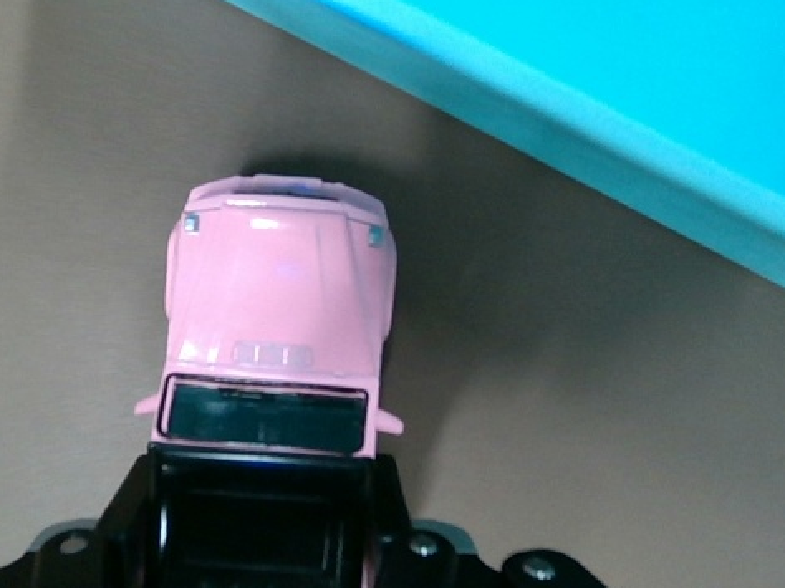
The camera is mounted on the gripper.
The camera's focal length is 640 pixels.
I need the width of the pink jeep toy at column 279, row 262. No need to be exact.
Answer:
about 5 centimeters
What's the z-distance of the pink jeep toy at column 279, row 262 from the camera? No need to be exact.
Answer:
about 13 centimeters
